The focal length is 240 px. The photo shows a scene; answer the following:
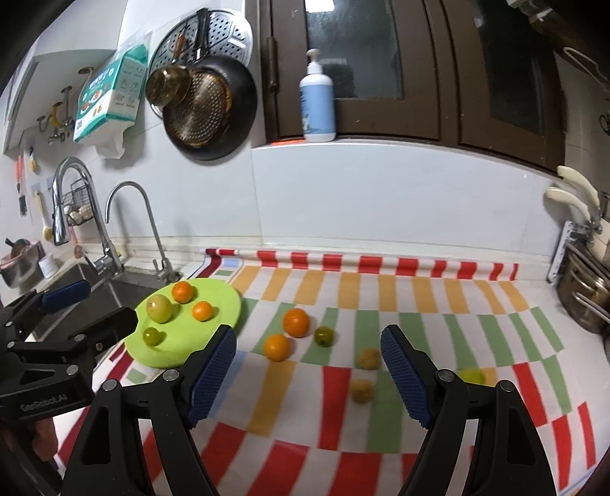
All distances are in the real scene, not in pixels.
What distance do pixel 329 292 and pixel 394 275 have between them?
0.14m

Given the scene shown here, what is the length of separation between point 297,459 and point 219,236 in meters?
0.48

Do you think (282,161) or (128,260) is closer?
(282,161)

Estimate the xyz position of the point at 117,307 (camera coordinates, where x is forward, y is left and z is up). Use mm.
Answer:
(421, 459, -107)

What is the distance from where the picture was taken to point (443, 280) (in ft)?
1.37

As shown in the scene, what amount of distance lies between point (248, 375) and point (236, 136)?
15.63 inches

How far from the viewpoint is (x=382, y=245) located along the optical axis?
44.6 cm

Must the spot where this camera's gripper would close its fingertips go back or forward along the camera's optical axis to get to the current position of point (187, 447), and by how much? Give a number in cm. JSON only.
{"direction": "back", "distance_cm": 8.9}

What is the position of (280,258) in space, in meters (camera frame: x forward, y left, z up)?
(0.479, 0.057, 0.008)

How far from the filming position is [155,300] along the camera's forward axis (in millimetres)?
330

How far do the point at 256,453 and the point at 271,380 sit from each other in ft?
0.32

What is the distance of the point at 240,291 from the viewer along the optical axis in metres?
0.43

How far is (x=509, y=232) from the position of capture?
0.36m

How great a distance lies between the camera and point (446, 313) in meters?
0.34

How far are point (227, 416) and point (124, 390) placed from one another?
8.01 inches

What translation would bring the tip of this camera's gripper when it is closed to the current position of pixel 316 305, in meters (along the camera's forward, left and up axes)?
(0.255, -0.013, -0.035)

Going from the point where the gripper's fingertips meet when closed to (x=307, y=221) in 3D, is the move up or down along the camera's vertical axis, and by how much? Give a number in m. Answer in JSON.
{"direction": "up", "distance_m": 0.118}

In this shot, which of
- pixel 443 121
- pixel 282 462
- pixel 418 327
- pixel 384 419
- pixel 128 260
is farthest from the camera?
pixel 128 260

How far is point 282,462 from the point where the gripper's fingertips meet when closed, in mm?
167

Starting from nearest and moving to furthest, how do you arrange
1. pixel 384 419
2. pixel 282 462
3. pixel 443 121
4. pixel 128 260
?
1. pixel 282 462
2. pixel 384 419
3. pixel 443 121
4. pixel 128 260

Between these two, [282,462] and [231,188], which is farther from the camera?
[231,188]

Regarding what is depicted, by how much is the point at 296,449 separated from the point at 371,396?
99 millimetres

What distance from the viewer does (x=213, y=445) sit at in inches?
7.07

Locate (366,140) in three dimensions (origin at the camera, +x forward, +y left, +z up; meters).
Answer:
(0.391, -0.109, 0.229)

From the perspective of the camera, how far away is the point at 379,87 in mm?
361

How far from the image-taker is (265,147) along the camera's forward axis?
1.320 ft

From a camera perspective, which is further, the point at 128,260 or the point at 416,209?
the point at 128,260
